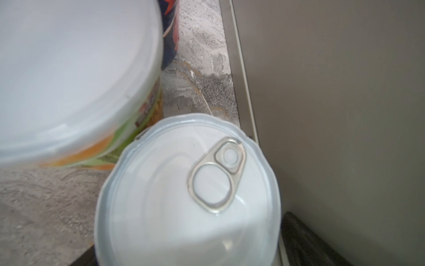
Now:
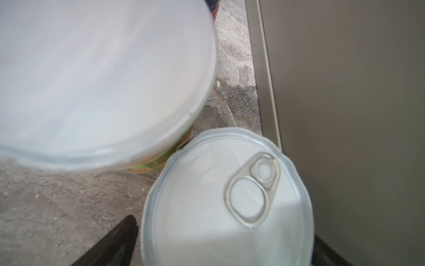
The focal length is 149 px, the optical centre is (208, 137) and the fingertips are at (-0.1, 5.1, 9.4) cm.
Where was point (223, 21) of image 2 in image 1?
[195, 8]
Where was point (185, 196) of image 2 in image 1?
[144, 187]
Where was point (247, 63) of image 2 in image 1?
[221, 51]
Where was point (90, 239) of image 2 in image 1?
[61, 244]
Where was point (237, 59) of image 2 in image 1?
[210, 47]
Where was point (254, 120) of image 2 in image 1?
[231, 108]
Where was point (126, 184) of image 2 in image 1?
[98, 183]
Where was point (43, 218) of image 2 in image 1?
[4, 227]
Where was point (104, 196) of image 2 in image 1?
[73, 199]
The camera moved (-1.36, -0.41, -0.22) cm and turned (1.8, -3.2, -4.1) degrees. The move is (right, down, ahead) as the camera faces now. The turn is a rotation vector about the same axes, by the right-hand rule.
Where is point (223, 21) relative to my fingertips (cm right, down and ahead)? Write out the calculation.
Same point in image 1: (195, 8)
Lens distortion: small, but non-square pixels can throw off triangulation
Depth by eye ≈ 16.5 cm
Right of the camera ≈ 1.7 cm
Down from the camera ≈ -12.0 cm
Offset = (right, down, depth) − fingertips = (1.7, -12.0, 16.5) − (-0.1, 5.1, 9.4) = (1.8, -17.1, 7.1) cm
Would closing now pinch that exact spot? no
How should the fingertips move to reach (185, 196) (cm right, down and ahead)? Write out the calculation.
Same point in image 1: (144, 187)
Lens distortion: small
Corrected for the turn = (144, 187) rotated by (-1.8, 3.2, 4.1) degrees = (150, 187)
Disparity in x = 150 − 185 = -35 px
Pixels from centre = 150 − 208 = -58 px
Depth = (focal length × move right − pixels from centre × move ahead) ÷ disparity = (149 × (-1.36) − (-58) × (-0.22)) ÷ (-35) = (-202.64 − 12.76) ÷ (-35) = -215.4 ÷ (-35) = 6.2 cm
Right of the camera ≈ -0.9 cm
Down from the camera ≈ 2.3 cm
Offset = (right, down, depth) − fingertips = (-0.9, 2.3, 6.2) − (-0.1, 5.1, 9.4) = (-0.8, -2.8, -3.2) cm
Would closing now pinch that exact spot? no
